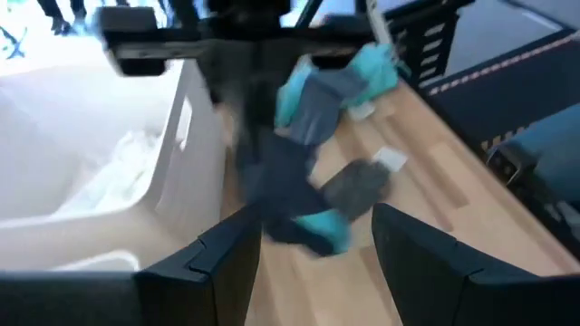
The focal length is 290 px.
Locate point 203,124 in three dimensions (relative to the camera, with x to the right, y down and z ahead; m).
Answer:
(-0.142, -0.067, 0.466)

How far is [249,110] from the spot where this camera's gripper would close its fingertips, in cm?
11.0

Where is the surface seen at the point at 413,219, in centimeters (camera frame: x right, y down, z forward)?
(3.7, 1.6, 9.0)

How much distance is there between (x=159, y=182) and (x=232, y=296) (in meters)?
0.26

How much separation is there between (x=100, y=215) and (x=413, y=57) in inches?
30.47

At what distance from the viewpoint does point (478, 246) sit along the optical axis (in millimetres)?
385

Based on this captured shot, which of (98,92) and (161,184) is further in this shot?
(98,92)

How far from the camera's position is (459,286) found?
5.9 centimetres

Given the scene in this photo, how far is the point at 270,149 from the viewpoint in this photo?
0.646 feet

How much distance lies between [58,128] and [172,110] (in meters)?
0.38

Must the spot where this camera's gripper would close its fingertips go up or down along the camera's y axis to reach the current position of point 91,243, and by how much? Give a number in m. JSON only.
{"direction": "down", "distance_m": 0.068}

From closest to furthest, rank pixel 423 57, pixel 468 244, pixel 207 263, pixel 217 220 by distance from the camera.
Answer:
pixel 207 263 → pixel 468 244 → pixel 217 220 → pixel 423 57

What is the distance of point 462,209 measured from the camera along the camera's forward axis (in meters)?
0.42

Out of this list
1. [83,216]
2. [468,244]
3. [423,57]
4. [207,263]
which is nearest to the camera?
[207,263]

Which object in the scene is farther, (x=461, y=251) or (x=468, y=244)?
(x=468, y=244)

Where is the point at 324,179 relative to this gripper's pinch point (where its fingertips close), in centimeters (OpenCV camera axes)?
(4.5, 0.4, 39.4)

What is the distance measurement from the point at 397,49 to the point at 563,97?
1302 millimetres

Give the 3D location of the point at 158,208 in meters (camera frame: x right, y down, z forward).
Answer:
(-0.138, 0.044, 0.300)

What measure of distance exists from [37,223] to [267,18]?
0.945 feet

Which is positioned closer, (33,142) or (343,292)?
(343,292)

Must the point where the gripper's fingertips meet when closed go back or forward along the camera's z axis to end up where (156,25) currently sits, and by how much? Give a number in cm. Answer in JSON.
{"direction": "forward", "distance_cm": 6.6}

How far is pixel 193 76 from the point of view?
0.44 meters

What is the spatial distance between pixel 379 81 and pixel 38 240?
567mm

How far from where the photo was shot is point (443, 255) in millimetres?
66

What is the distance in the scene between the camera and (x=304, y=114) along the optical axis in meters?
0.54

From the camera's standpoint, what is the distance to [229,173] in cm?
55.7

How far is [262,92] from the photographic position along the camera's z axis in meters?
0.20
